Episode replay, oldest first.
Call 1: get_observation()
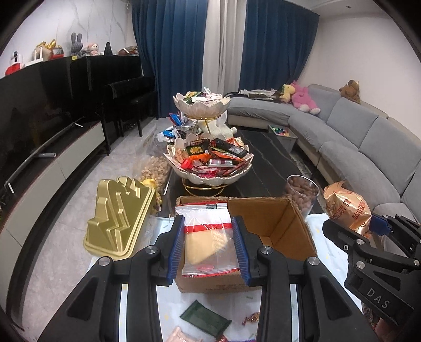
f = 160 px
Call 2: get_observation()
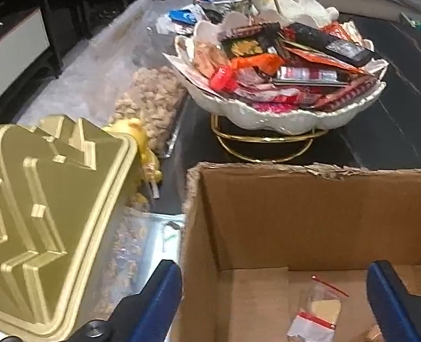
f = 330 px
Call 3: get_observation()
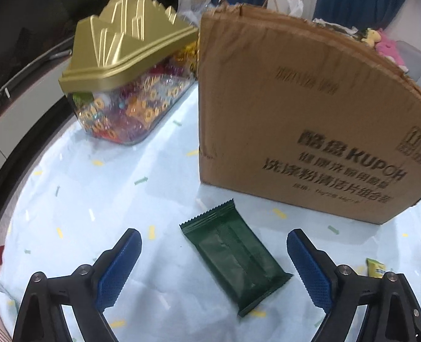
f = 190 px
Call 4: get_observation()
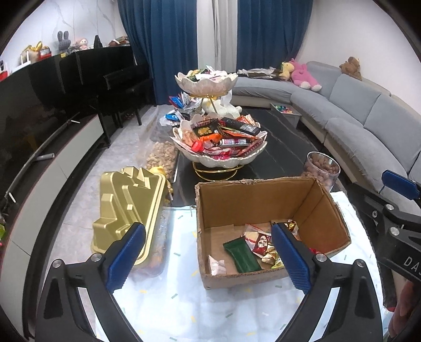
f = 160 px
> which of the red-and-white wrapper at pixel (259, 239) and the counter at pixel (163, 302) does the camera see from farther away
the red-and-white wrapper
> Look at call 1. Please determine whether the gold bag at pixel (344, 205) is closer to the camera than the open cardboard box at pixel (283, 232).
yes
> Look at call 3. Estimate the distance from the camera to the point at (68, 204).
6.7 inches
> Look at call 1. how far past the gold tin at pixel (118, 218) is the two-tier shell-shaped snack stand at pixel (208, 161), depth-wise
8.3 inches
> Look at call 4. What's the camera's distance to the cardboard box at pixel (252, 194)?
11.1 inches
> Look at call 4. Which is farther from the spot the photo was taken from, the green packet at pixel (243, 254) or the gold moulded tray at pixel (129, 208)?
the green packet
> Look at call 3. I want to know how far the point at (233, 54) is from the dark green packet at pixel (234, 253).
5.4 inches
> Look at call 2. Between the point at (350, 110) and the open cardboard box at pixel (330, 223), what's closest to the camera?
the open cardboard box at pixel (330, 223)
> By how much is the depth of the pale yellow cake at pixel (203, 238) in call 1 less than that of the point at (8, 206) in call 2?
3.3 inches
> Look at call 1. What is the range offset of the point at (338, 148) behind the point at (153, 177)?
14.4 inches
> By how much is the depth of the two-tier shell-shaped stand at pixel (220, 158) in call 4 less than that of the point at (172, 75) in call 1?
63.7 inches
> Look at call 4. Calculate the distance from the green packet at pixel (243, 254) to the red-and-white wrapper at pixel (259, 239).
2.0 inches
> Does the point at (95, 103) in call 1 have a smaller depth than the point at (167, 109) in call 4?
yes
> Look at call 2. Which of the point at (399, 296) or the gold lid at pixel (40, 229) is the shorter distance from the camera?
the point at (399, 296)
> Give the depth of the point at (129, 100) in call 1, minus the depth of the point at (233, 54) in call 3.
59.6 inches
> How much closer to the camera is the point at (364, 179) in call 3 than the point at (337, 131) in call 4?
29.4 inches
